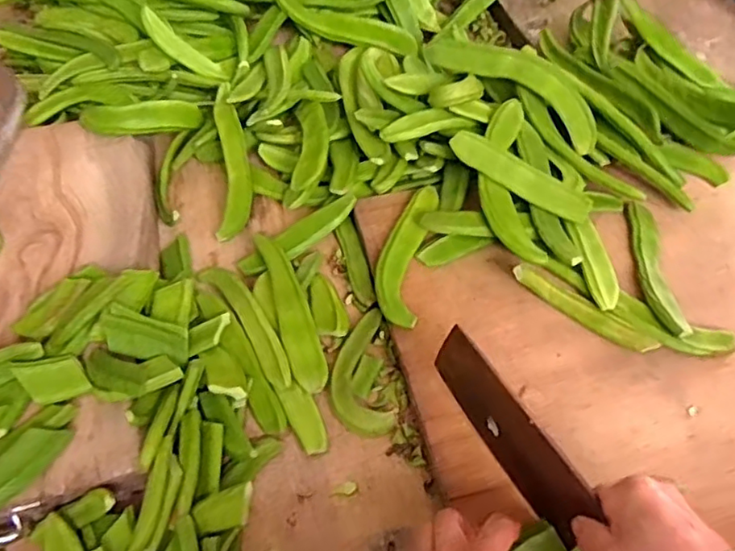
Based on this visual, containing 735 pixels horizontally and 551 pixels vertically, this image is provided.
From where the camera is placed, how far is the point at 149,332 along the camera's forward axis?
0.521 m

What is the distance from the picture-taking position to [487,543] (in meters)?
0.399

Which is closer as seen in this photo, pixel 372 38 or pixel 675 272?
pixel 675 272

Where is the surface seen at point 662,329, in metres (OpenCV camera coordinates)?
(0.273, 0.050, 0.553)

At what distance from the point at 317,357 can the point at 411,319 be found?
0.096 meters

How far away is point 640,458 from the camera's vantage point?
0.499 m

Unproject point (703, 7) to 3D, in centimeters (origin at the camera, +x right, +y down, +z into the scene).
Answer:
(51.4, -40.9, 91.3)

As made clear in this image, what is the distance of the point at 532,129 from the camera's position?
0.666 meters

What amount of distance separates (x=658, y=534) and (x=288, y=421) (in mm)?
304

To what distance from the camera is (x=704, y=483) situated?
19.25 inches

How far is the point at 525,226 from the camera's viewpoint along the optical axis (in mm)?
616

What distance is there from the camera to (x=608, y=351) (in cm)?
56.3

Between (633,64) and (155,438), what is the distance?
69.7 centimetres

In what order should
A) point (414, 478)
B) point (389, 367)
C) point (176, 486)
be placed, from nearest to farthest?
point (176, 486)
point (414, 478)
point (389, 367)

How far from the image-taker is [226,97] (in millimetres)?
722

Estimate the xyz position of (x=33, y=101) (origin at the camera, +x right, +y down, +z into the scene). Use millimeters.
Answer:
(-412, -215, 737)

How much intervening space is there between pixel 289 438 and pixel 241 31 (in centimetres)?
56.0

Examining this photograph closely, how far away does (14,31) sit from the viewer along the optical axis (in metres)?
0.752

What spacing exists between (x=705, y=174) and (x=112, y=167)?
68.1cm

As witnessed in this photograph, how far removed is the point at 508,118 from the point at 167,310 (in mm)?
406

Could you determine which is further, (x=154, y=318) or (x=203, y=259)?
(x=203, y=259)

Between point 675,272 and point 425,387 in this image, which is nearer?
point 425,387

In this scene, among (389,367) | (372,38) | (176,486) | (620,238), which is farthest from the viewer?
(372,38)
